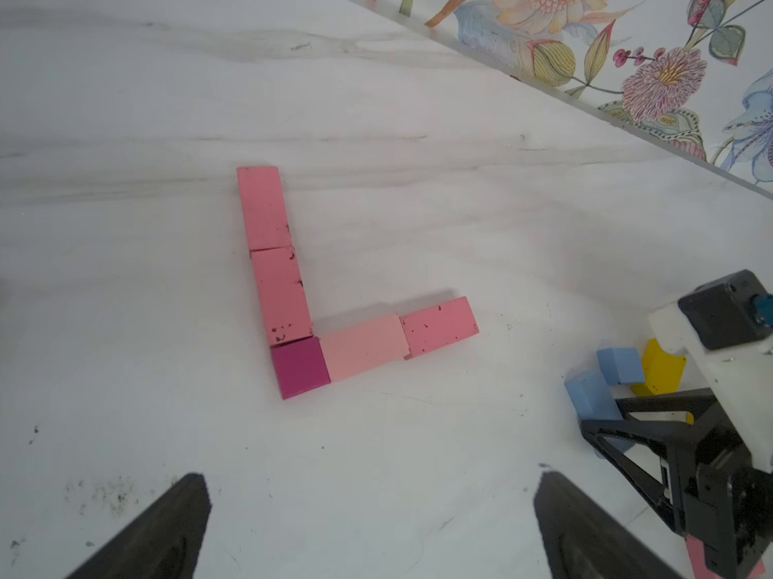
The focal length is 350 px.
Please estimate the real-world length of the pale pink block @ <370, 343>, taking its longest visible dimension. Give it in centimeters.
5.8
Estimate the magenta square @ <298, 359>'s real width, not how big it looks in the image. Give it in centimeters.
3.0
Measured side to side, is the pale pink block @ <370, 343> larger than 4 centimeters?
No.
